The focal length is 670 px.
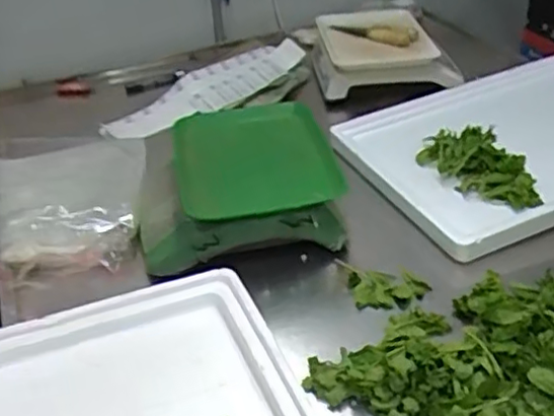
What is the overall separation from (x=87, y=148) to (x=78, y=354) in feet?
1.605

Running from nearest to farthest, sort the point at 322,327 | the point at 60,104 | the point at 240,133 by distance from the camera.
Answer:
1. the point at 322,327
2. the point at 240,133
3. the point at 60,104

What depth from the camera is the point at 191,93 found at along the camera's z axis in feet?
4.423

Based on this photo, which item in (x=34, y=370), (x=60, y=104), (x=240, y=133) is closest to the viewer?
(x=34, y=370)

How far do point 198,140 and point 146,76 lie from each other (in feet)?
1.428

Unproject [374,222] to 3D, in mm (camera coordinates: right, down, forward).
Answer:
(134, 20, 925)

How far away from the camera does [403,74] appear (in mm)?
1310

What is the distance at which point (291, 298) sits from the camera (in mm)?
922

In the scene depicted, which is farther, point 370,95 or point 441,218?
point 370,95

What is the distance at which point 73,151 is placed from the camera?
1.144 m

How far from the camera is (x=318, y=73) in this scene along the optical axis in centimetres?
149.9

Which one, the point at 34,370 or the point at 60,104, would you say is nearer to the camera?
the point at 34,370

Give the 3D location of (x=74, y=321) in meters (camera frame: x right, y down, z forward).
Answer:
(-0.232, 0.129, 0.771)

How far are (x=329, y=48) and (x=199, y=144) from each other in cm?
53.1

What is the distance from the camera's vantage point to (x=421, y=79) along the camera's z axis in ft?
4.336

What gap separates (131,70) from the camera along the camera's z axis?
1.483 m

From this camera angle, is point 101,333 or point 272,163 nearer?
point 101,333

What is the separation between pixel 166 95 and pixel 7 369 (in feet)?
2.313

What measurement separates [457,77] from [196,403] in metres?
0.906

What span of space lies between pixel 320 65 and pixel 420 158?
1.720 feet

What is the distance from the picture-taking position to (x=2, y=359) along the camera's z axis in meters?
0.738

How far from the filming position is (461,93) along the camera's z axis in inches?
48.01

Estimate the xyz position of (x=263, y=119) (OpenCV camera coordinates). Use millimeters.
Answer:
(-22, -146, 1104)
